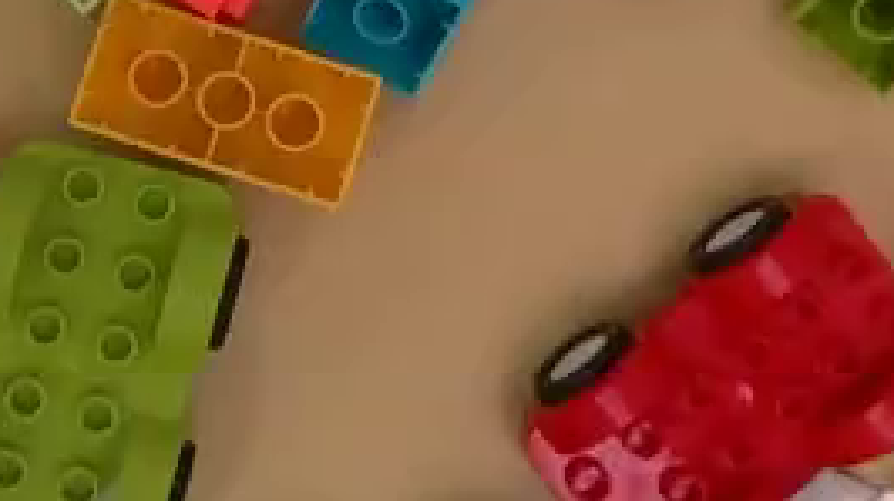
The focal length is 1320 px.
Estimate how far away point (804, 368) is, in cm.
30.2
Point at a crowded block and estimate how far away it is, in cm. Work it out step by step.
Position in the image: (226, 102)
Opposite edges: (89, 56), (367, 149)
Size in pixels = sqrt((367 - 89)^2 + (149 - 56)^2) = 293 px
Actual size: about 6.6 cm
Depth = focal length * actual size / size in pixels = 1320 * 6.6 / 293 = 29.7 cm
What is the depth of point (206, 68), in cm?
29.8
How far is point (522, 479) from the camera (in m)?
0.32
